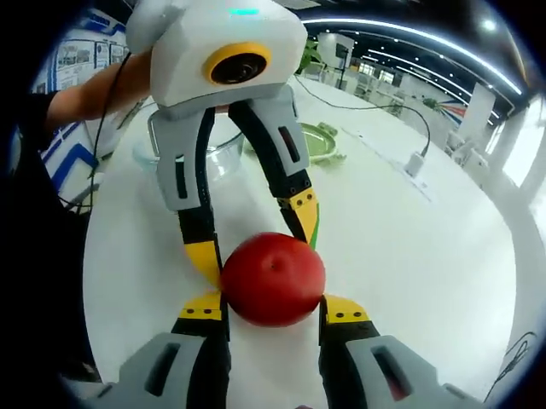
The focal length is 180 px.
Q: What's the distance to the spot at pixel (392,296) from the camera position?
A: 14.9cm
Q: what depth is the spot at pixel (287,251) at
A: 10.3cm
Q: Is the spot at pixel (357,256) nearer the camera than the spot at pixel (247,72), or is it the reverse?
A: the spot at pixel (247,72)
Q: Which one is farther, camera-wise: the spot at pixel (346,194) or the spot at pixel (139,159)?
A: the spot at pixel (346,194)
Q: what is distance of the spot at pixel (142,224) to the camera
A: 17.0cm
